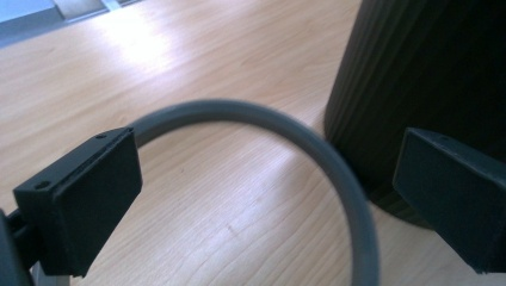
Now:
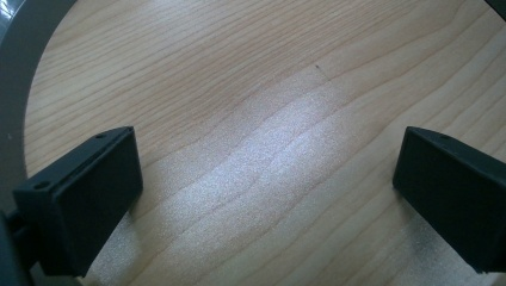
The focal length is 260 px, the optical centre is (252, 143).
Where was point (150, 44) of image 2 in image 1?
[138, 221]
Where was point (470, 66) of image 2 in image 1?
[312, 216]
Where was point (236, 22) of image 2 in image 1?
[186, 200]
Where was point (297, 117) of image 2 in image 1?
[218, 261]
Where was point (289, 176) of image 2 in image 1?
out of view
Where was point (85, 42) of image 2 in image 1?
hidden
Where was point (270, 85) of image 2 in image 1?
[204, 242]
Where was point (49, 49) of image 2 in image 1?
hidden
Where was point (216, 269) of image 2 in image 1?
out of view
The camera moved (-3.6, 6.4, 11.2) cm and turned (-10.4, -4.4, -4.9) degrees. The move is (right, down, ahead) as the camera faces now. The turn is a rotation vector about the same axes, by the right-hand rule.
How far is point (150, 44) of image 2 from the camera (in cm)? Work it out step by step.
In image 1: (138, 221)
Lens distortion: small
Corrected for the turn = (138, 221) rotated by (10.4, 4.4, 4.9) degrees = (161, 162)
Shift in y = 162 - 44 = 118 px
Pixels from centre = 162 - 143 = 19 px
Depth = (focal length · move down - pixels from centre · move ahead) / shift = (260 · 6.4 - 19 · 11.2) / 118 = (1664 - 212.8) / 118 = 1451.2 / 118 = 12.3 cm
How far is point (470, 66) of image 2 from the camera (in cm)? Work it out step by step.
In image 1: (312, 216)
Lens distortion: small
Corrected for the turn = (312, 216) rotated by (10.4, 4.4, 4.9) degrees = (327, 174)
Shift in x = 327 - 470 = -143 px
Pixels from centre = 327 - 252 = 75 px
Depth = (focal length · move right - pixels from centre · move ahead) / shift = (260 · (-3.6) - 75 · 11.2) / (-143) = (-936 - 840) / (-143) = -1776 / (-143) = 12.4 cm
